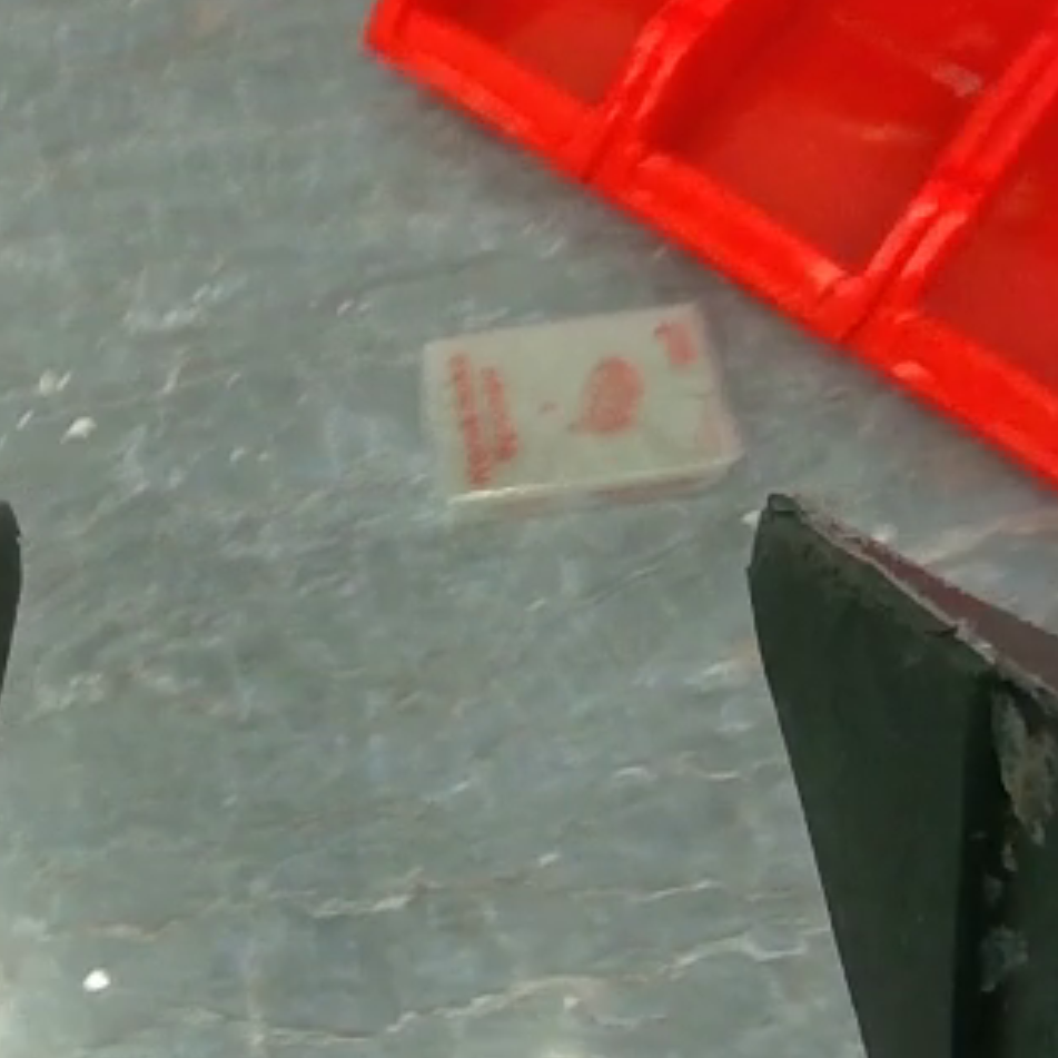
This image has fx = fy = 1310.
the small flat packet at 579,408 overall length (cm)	11.3
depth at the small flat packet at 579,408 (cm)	49.3
